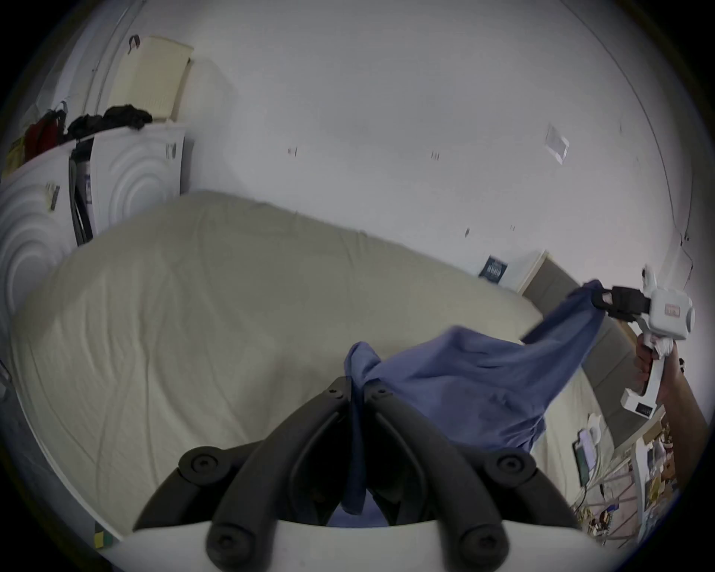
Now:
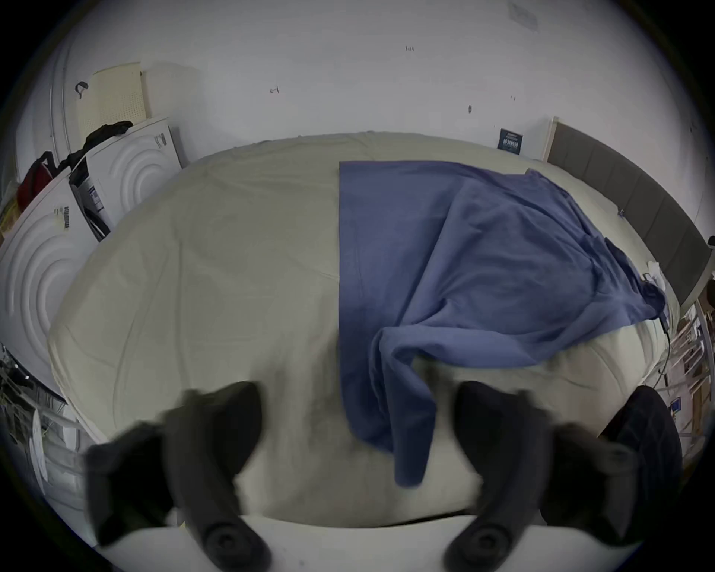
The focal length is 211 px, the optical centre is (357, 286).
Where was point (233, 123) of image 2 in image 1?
[242, 167]
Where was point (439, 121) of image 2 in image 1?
[432, 238]
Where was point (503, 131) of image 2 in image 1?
[490, 259]
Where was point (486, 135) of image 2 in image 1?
[472, 260]
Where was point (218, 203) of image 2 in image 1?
[192, 341]
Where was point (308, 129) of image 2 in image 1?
[308, 206]
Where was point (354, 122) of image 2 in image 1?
[353, 216]
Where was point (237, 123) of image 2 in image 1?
[246, 168]
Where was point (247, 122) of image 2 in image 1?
[256, 172]
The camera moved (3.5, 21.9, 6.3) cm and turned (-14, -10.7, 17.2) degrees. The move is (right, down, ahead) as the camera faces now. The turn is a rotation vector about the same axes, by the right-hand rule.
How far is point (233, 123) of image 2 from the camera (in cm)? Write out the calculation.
In image 1: (242, 167)
Lens distortion: too large to triangulate
Depth ≈ 76.6 cm
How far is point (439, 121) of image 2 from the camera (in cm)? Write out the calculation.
In image 1: (432, 238)
Lens distortion: too large to triangulate
Depth ≈ 82.0 cm
